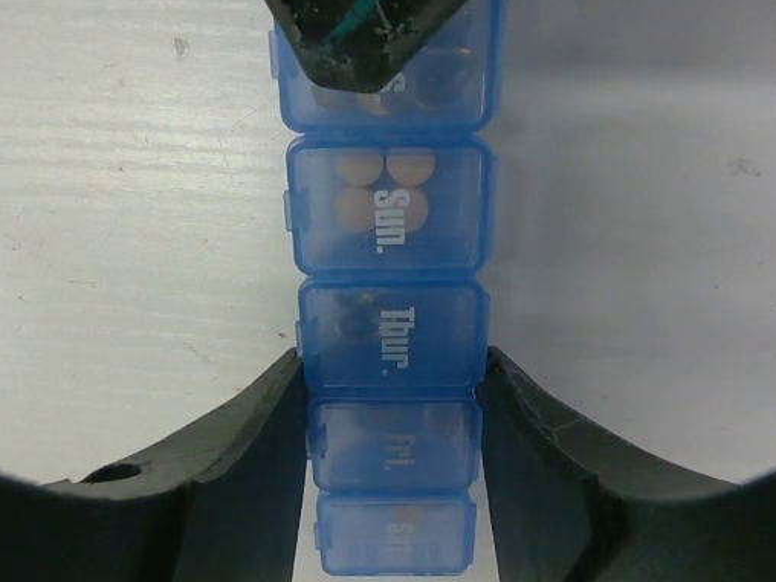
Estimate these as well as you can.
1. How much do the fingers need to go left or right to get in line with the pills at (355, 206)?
left: 0.3 inches
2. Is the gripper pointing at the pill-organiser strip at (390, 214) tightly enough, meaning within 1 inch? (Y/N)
N
